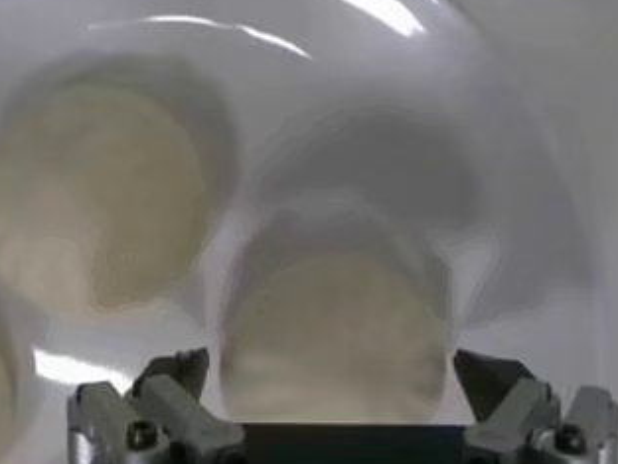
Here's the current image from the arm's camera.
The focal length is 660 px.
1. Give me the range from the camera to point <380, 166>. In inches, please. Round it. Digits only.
10
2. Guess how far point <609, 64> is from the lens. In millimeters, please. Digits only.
265
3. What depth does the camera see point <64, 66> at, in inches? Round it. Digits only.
9
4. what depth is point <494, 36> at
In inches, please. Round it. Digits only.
10
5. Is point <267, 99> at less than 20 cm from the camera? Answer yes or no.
no
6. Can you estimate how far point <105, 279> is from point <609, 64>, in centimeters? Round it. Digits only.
21
